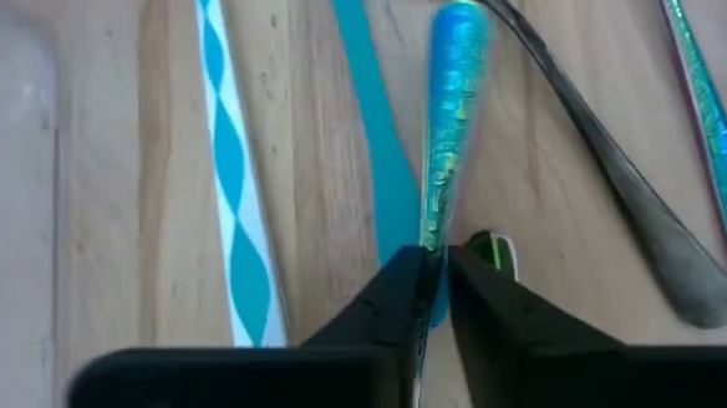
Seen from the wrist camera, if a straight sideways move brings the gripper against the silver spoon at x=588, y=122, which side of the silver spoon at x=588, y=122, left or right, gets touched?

left

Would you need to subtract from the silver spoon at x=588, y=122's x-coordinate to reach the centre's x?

yes

